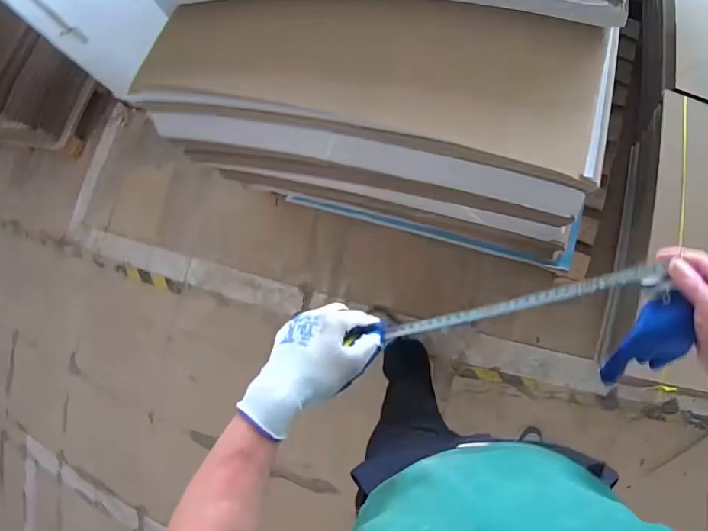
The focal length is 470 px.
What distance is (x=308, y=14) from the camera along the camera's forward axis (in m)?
0.73

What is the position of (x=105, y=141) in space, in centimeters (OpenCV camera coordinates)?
(-105.8, -51.1, 173.4)

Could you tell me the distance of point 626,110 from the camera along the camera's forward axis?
1230mm

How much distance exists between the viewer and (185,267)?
1.55 metres

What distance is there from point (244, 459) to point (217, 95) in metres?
0.65

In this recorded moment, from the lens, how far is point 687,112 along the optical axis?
31.93 inches

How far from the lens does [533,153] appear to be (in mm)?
661

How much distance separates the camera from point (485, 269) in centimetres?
133.6

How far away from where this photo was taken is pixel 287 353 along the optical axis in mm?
435

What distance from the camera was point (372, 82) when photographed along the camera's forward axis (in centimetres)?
70.7

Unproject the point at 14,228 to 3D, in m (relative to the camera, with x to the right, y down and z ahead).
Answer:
(-1.563, -0.182, 1.730)

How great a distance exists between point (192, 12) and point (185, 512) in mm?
897

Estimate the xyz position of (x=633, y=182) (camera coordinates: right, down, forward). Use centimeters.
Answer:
(77.0, -24.5, 113.9)

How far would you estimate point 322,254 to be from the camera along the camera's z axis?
1.46 metres
